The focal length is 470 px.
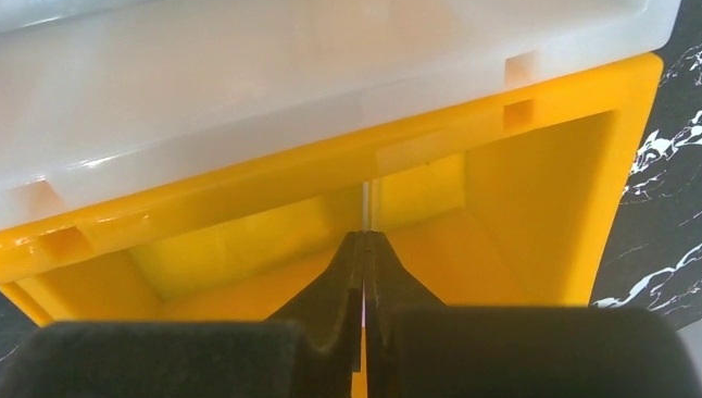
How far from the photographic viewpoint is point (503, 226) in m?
0.18

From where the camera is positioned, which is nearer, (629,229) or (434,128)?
(434,128)

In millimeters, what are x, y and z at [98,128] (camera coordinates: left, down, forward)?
(43, -12, 82)

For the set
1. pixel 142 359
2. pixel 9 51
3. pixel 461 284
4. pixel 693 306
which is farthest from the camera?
pixel 693 306

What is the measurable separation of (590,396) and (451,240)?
7.18 inches

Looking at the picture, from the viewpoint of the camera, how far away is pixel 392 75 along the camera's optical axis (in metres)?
0.08

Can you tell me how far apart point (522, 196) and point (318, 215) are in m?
0.09

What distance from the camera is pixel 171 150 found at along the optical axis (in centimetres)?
8.0

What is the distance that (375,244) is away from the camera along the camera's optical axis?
0.13 meters

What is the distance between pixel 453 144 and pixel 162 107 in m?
0.06

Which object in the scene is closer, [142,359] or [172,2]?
[142,359]

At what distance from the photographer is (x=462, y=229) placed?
21.2 centimetres

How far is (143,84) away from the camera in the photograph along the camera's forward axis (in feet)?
0.30

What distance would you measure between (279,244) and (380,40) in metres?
0.13

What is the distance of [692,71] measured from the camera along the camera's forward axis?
20.8cm

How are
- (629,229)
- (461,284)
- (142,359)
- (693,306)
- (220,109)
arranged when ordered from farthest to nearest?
(693,306) → (629,229) → (461,284) → (220,109) → (142,359)

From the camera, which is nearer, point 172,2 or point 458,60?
point 458,60

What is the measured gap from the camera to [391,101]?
3.35 inches

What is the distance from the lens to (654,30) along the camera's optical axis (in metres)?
0.09

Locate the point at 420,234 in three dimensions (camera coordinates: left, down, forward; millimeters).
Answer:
(-32, 16, 215)

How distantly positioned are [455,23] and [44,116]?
0.267 feet

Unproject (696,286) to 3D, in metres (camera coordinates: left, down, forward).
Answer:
(-0.267, 0.068, 0.352)

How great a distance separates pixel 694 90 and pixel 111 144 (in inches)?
9.86
